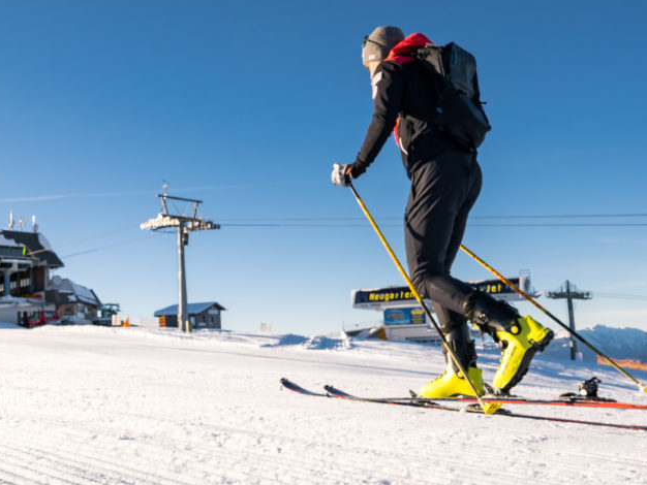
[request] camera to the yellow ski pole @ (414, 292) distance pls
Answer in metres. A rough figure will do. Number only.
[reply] 3.5
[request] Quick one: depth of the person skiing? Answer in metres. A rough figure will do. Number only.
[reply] 3.4
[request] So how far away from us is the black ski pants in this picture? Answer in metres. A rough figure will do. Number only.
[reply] 3.4
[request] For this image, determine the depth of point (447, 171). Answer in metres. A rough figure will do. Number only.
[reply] 3.3
